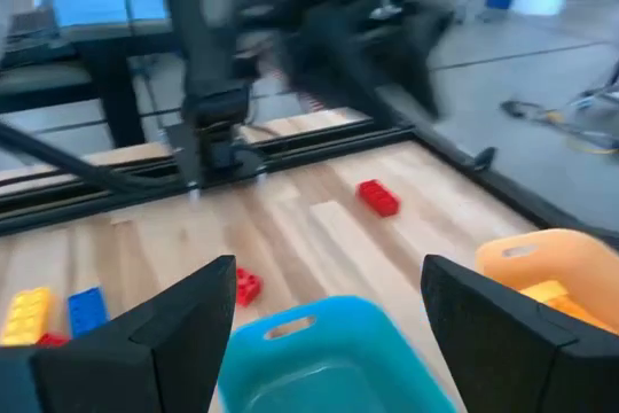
Operator: How much do I need to move up or down, in my own frame, to center the gripper on the yellow block near [24, 328]?
Robot: 7 in down
Operator: Would you say the orange bin near [555, 264] is left or right of the gripper?
Robot: right
Operator: How far are the pincers' tips from the red block near [374, 193]?
Robot: approx. 17 in
Operator: Compute the lateral displacement of the blue block near [86, 303] from the center of the fingertips.
Robot: 9 in to the left
Operator: How far ahead along the tool axis is the orange bin near [555, 264] from the TCP?
Robot: approx. 10 in
Operator: tcp to the yellow block near [24, 328] along the approach axis, how far
Robot: approx. 7 in
Operator: Compute the distance along the gripper's forward axis from the finger tips to the blue block near [86, 303].
Robot: approx. 9 in
